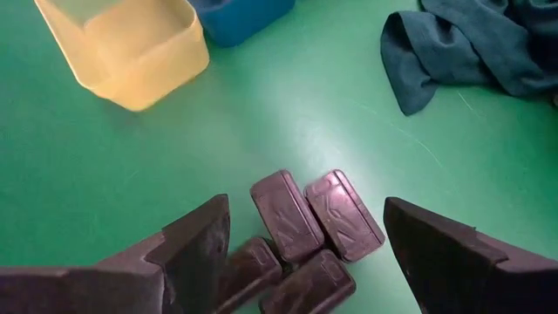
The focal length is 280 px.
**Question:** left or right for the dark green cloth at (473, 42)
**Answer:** Right.

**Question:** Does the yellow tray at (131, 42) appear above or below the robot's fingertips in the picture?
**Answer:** Above.

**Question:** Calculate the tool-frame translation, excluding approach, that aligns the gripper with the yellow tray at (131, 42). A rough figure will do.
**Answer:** Left by 8 inches, up by 3 inches.

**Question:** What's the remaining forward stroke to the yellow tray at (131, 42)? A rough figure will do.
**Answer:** About 11 inches.

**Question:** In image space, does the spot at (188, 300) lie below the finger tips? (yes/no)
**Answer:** Yes.

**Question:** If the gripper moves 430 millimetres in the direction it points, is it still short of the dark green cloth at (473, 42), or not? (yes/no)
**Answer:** No.

